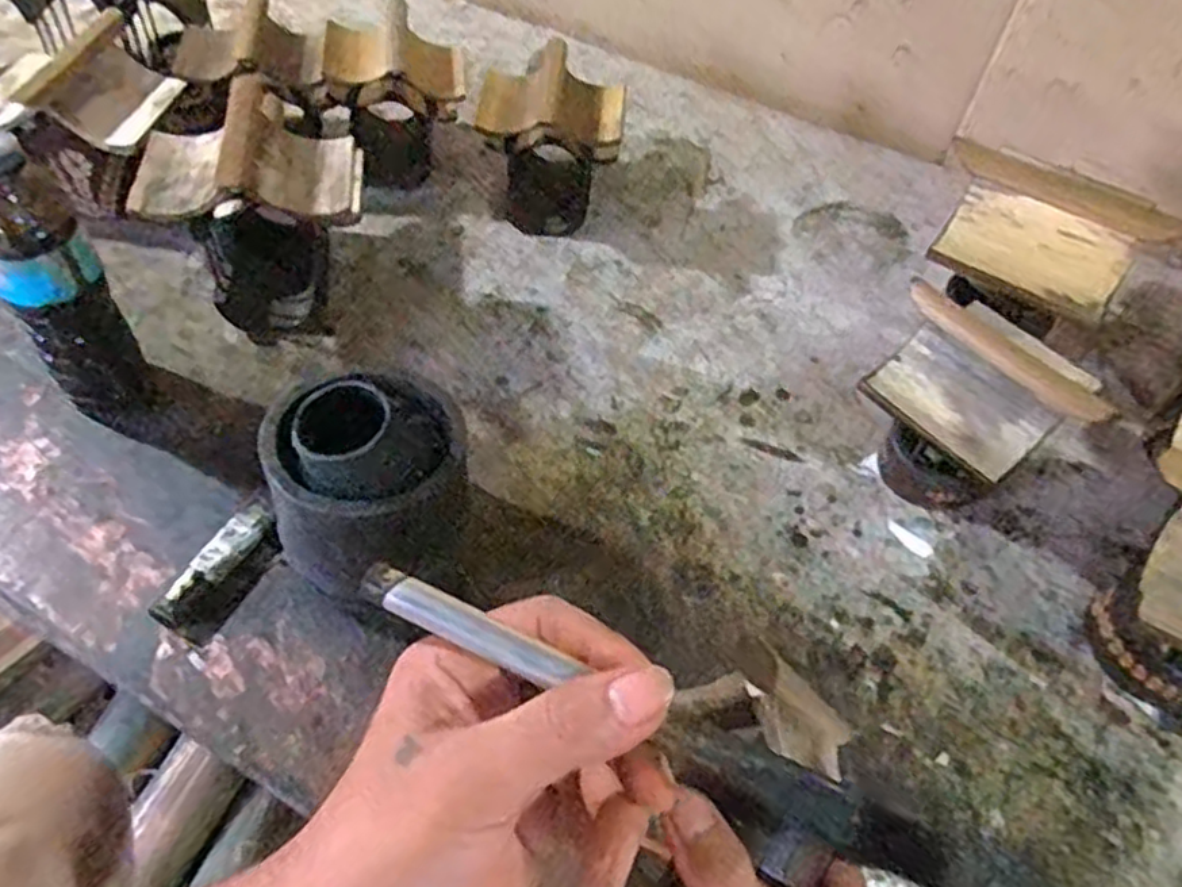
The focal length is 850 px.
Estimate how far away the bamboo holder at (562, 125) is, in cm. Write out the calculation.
Endpoints: (555, 37), (555, 237)
Actual span ~ 16.0 cm
Span in the image = 237 - 37 = 200 px
Depth = focal length * actual span / span in the image = 850 * 16.0 / 200 = 68.0 cm
